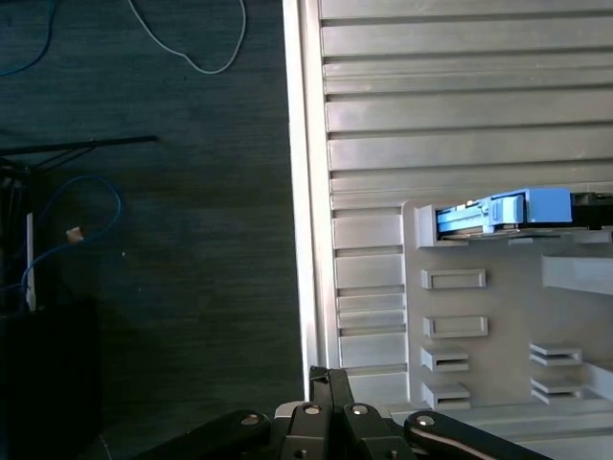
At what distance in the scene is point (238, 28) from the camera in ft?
4.099

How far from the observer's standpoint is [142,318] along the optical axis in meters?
1.208

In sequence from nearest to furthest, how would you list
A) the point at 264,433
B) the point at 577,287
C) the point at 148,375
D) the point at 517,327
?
the point at 264,433 < the point at 577,287 < the point at 517,327 < the point at 148,375

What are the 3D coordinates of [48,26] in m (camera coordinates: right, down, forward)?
(-0.856, -0.691, 1.242)

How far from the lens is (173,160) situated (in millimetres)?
1230

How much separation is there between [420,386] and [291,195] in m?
0.921

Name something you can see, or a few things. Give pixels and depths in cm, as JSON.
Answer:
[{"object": "dark floor", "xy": [87, 212], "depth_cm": 121.5}, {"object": "disk", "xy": [517, 212], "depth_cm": 22.1}]

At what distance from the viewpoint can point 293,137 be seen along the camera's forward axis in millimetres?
387

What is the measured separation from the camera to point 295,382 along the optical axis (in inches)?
47.83

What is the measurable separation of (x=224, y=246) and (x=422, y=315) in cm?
93.0

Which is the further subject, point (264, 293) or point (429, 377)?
point (264, 293)

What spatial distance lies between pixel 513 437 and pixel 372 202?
280 mm

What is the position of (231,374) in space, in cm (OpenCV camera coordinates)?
(-24.2, 44.7, 121.1)

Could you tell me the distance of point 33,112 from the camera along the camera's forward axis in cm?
122.5

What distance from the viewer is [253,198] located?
4.043ft

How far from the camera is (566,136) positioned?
15.51 inches

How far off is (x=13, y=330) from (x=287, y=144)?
2.901ft

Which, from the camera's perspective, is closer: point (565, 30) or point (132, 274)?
point (565, 30)
